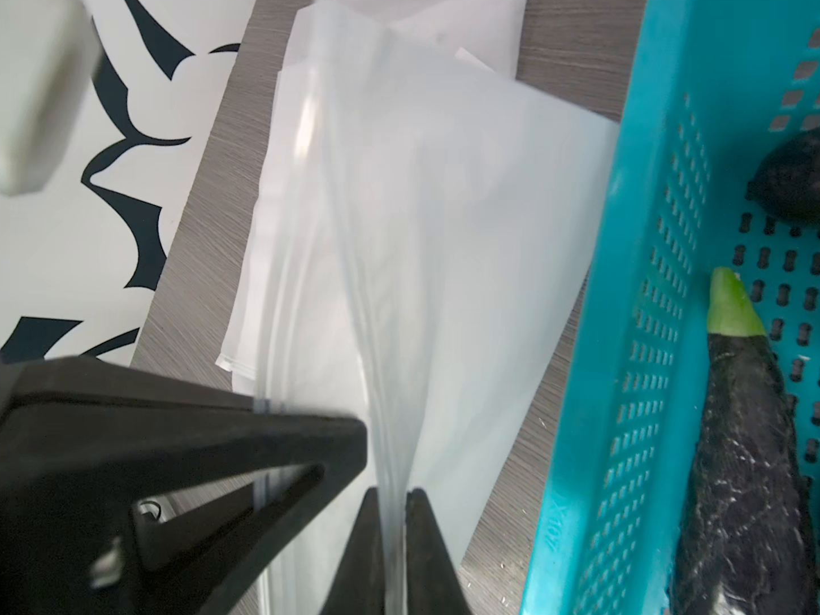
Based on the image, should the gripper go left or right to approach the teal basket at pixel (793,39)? Right.
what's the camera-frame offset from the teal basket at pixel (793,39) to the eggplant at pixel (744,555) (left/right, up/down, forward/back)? 14 mm left; 176 mm down; 4 mm forward.
